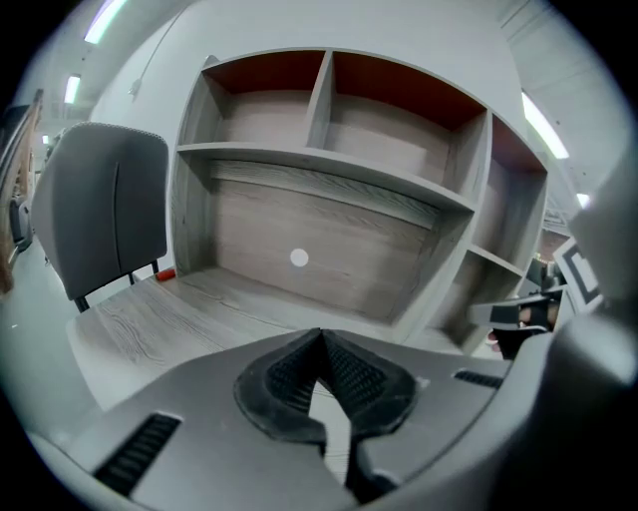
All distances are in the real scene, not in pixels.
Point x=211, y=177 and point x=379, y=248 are 20 inches apart.
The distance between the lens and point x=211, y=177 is 14 inches.
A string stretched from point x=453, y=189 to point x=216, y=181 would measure 23 inches.
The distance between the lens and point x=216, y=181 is 14 inches.
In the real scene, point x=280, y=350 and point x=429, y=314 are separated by 12 inches, point to point.
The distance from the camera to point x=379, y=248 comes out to 14 inches.
